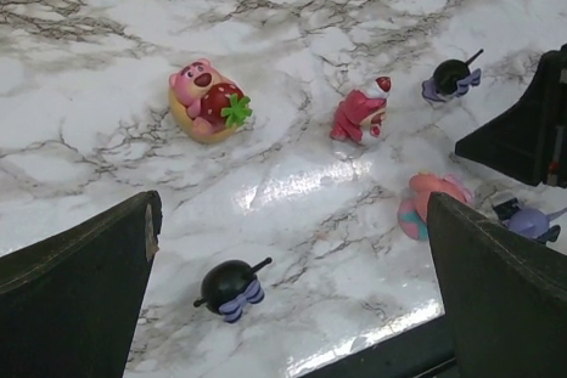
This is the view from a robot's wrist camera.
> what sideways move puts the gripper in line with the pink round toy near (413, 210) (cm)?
9.3 cm to the right
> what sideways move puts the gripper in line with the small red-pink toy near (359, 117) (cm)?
4.4 cm to the right
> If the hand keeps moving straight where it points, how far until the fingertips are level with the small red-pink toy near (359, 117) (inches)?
around 7.0 in
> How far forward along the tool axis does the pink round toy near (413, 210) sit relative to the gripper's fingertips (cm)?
around 13.7 cm
